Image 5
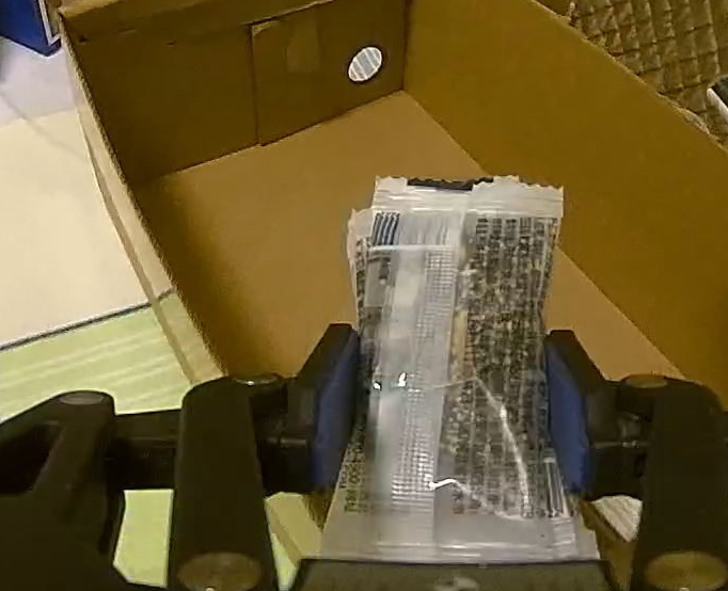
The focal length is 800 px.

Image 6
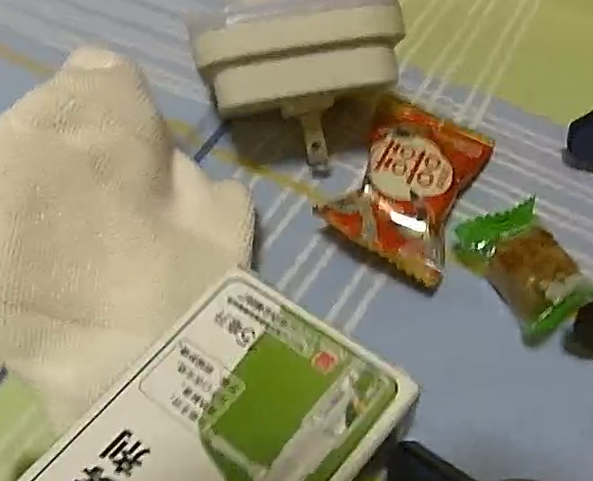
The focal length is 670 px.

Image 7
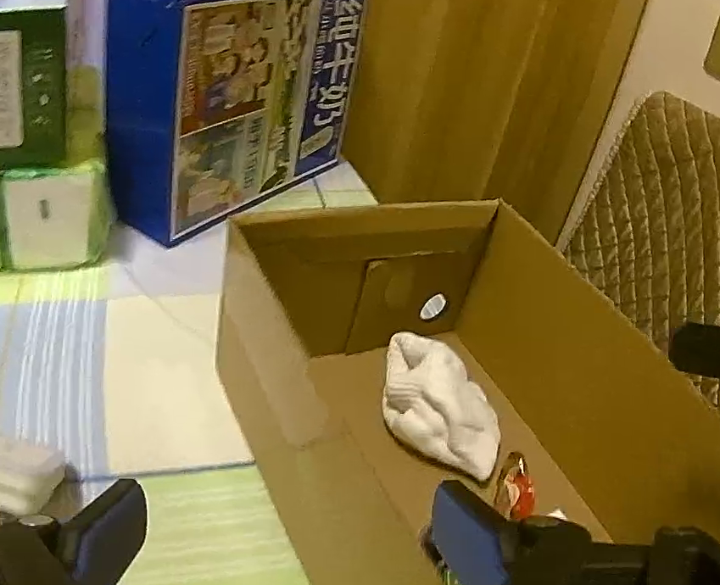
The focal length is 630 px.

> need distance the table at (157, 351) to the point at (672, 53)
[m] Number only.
0.826
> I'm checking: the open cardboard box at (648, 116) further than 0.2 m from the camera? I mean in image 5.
yep
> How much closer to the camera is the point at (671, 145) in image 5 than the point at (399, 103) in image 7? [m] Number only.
0.473
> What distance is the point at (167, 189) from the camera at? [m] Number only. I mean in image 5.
0.455
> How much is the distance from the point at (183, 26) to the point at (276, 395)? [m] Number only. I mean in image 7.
0.290
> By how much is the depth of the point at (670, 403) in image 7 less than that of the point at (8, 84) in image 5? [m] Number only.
0.161
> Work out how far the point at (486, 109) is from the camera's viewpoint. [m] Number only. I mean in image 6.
0.237
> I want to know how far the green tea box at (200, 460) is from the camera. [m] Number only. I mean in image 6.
0.134
